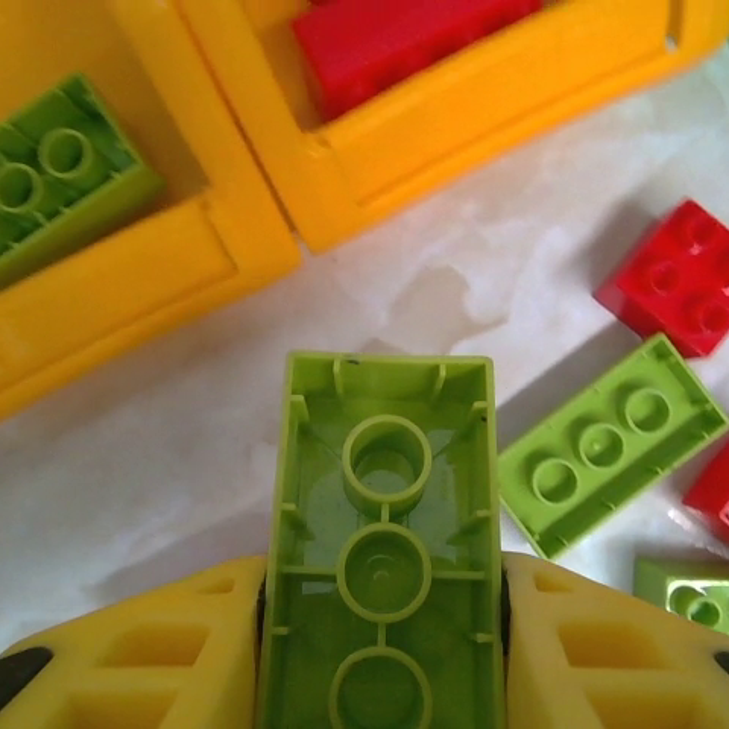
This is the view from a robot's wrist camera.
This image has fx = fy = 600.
> Which object lies further away from the lens, the red oblong studded plastic brick at (691,280) or the lime green lego at (380,638)? Use a full sentence.
Given the red oblong studded plastic brick at (691,280) and the lime green lego at (380,638), the farther one from the lens is the red oblong studded plastic brick.
> How long is the lime green brick at (647,416) please? Use a full sentence.
In real life, the lime green brick at (647,416) is about 2.5 inches long.
> Tell me how wide the lime green brick at (647,416) is. Use a full sentence.
The lime green brick at (647,416) is roughly 1.2 inches across.
